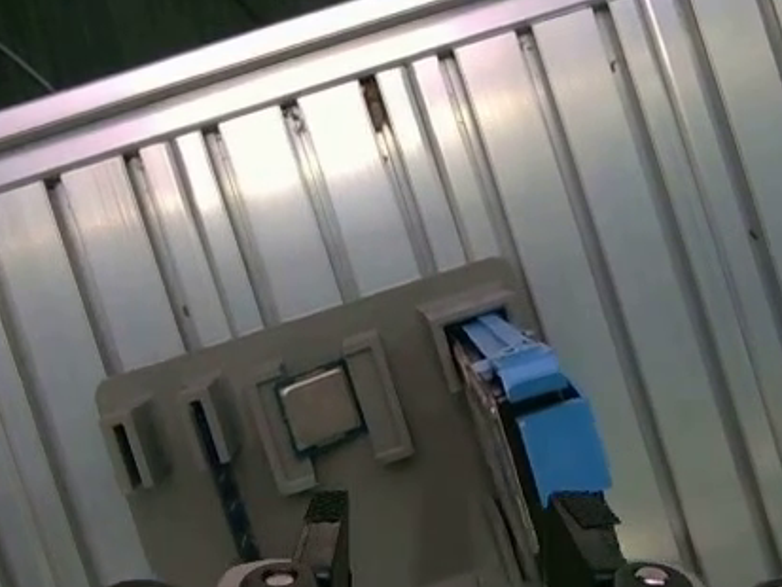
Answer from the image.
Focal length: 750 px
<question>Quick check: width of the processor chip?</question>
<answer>Around 3.3 centimetres, I'd say.</answer>
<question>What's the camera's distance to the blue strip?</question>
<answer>About 20.6 centimetres from the camera.</answer>
